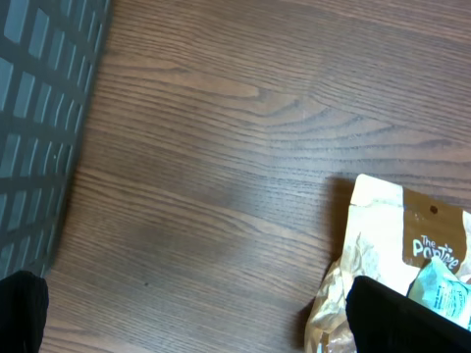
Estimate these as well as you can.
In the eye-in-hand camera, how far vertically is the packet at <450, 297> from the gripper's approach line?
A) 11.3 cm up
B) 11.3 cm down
B
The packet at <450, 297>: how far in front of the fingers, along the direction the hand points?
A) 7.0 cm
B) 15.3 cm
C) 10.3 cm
C
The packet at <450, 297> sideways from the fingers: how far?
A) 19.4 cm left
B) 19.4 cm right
B
